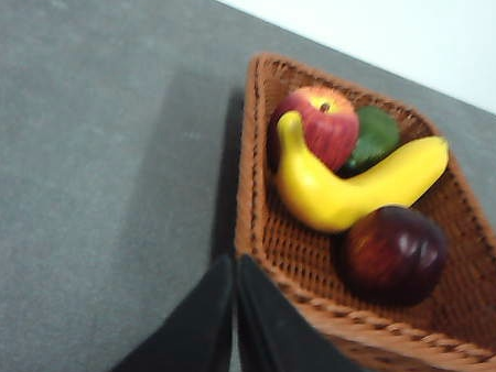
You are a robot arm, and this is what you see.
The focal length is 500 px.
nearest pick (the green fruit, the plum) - the plum
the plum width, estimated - 2.6 inches
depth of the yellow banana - 13.6 inches
